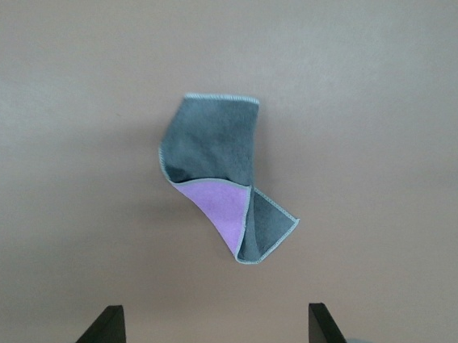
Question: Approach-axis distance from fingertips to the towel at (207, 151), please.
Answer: 0.26 m.

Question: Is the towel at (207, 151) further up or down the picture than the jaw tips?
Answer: Up.

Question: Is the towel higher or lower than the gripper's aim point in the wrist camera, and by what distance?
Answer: 0.09 m up.

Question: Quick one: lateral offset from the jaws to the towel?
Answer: 0.03 m to the left.

